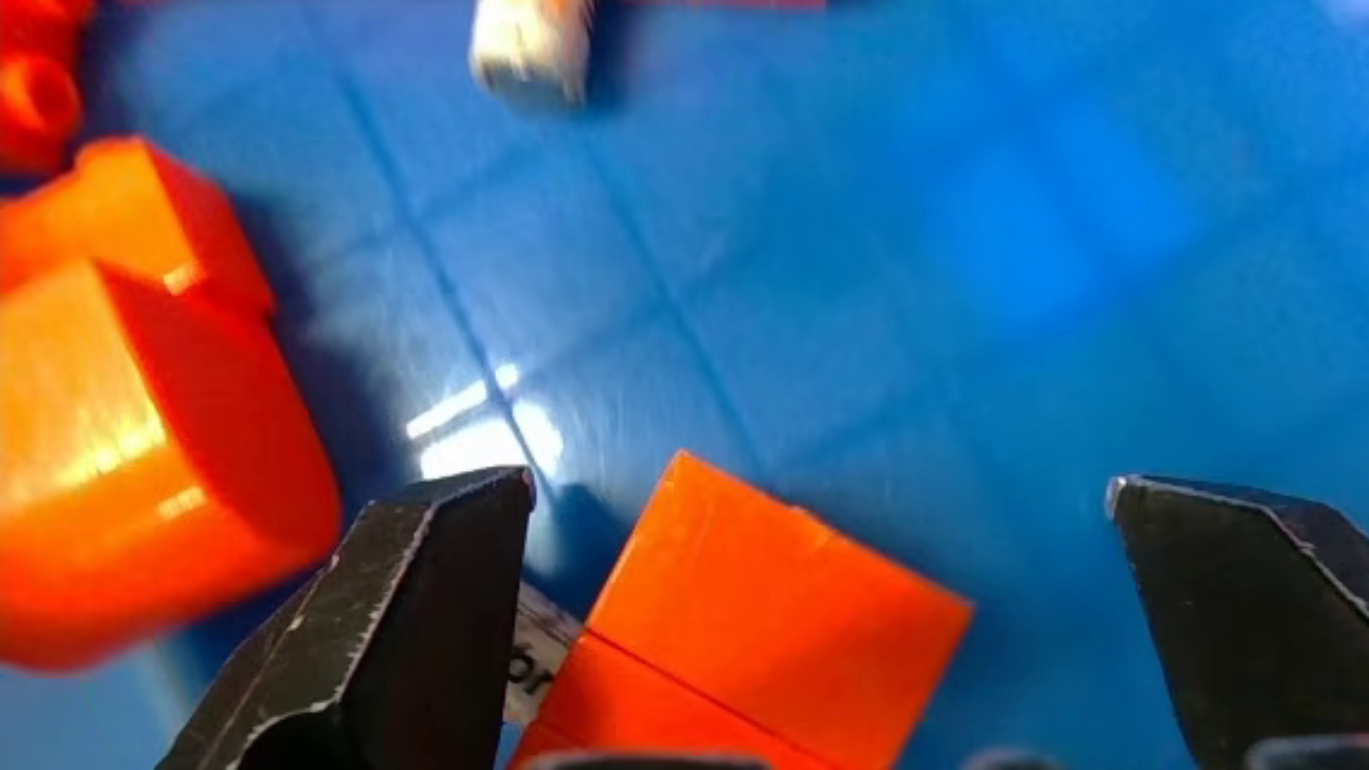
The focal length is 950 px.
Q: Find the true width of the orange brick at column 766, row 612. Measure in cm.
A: 2.1 cm
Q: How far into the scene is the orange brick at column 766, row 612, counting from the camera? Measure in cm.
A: 9.9 cm
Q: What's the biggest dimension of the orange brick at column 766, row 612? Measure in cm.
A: 3.5 cm
